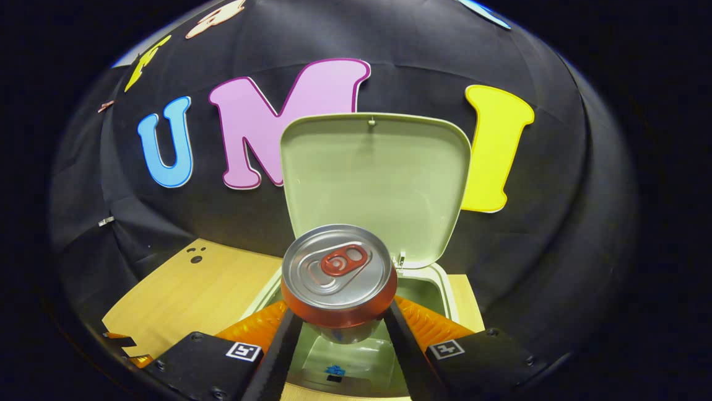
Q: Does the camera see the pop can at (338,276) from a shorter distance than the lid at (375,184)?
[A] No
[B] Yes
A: B
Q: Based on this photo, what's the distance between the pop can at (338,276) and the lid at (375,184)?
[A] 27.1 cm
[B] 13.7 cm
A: B
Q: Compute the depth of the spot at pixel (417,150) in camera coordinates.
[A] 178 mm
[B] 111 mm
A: A
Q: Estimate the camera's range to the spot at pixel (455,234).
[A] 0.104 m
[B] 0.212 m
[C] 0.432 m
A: C
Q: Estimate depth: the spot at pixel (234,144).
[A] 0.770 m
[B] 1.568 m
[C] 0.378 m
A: C
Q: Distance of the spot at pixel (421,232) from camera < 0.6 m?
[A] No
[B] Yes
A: B
